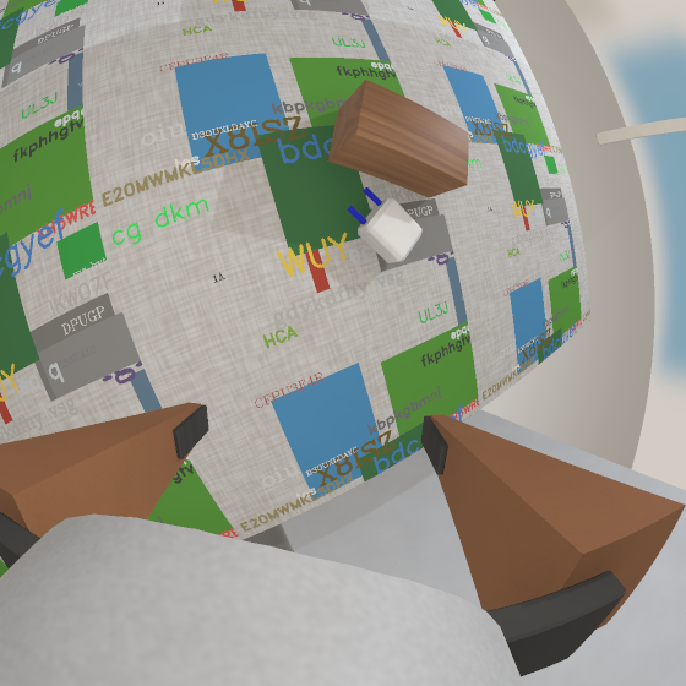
The nearer to the camera, of the block near (399, 142) and the plug near (387, 228), is the block.
The nearer to the camera, of point (582, 349) and point (518, 344), is point (518, 344).
The nearer to the camera, of point (83, 179) and point (390, 459), is point (83, 179).
The nearer to the camera, of point (430, 207) and point (423, 169), is point (423, 169).
In the real scene, the block near (399, 142) and the plug near (387, 228) are separated by 6 cm, point to point.
The camera sees point (316, 136) at a depth of 19 cm.
Measured point to point, point (83, 179) and point (390, 459) are 30 cm apart.
